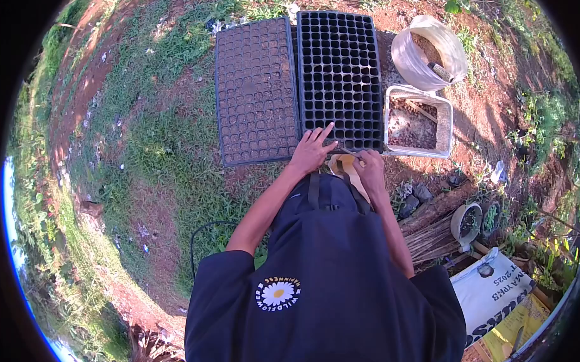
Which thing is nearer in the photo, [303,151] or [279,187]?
[279,187]

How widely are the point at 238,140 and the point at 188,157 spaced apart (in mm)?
1059

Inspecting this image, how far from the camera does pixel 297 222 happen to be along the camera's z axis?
373 mm

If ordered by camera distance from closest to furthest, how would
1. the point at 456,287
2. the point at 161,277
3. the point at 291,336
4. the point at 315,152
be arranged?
the point at 291,336, the point at 315,152, the point at 456,287, the point at 161,277

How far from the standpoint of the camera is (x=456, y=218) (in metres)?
0.984

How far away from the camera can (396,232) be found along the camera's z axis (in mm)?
415

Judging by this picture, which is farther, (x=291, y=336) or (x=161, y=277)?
(x=161, y=277)

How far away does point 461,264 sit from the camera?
4.190ft

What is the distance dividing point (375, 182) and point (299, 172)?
0.203 metres

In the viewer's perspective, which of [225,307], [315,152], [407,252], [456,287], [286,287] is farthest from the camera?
[456,287]

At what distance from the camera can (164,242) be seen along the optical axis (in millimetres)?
1743

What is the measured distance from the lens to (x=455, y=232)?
1052mm

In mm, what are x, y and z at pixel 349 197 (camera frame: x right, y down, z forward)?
(137, 38, 434)

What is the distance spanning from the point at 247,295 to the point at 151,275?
278.6 centimetres

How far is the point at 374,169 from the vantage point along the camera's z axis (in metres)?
0.464

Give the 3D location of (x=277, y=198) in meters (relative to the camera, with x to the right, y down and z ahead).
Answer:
(-0.029, 0.042, 0.463)

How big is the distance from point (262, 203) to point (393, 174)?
3.956 ft

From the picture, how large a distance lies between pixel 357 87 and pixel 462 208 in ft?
4.192

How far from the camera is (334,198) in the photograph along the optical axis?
1.389 ft

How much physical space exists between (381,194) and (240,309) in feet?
1.375

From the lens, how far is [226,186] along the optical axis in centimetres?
150.9

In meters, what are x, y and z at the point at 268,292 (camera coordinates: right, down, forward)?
(-0.031, 0.154, 0.238)

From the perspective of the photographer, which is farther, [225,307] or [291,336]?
[225,307]
